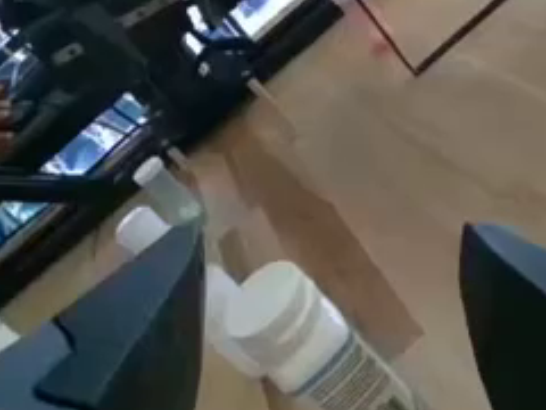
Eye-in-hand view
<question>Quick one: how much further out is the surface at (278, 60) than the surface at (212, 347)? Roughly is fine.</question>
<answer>Approximately 0.29 meters.</answer>
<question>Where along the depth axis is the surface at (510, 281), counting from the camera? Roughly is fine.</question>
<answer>Approximately 0.09 meters.</answer>
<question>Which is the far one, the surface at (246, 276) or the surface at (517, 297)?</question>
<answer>The surface at (246, 276).</answer>
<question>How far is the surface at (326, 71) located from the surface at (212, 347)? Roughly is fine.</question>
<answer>Approximately 0.30 meters.</answer>
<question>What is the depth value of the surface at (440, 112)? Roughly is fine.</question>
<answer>Approximately 0.48 meters.</answer>
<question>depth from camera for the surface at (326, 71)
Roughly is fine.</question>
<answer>Approximately 0.66 meters.</answer>
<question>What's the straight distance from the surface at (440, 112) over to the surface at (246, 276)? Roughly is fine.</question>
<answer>Approximately 0.17 meters.</answer>
